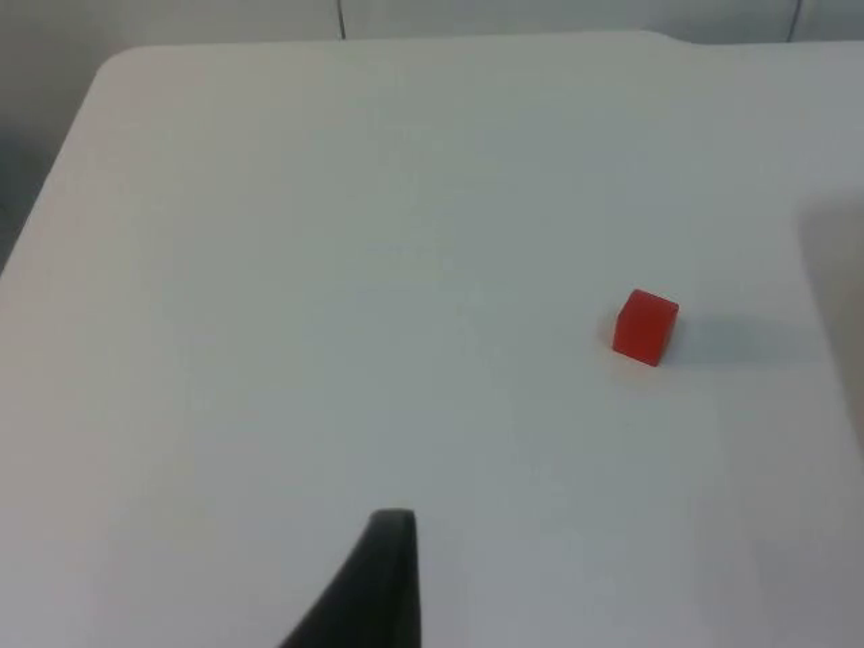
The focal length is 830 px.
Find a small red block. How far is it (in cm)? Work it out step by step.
Pixel: (645, 317)
Edge pixels: (632, 356), (656, 296)
Size in the image = √((656 - 632)² + (356 - 296)²) = 65 px
Actual size ≈ 3.8 cm
Depth = focal length × actual size / size in the image = 830 × 3.8 / 65 = 48.5 cm
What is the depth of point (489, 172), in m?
0.623
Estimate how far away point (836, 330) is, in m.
0.510
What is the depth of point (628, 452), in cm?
45.9
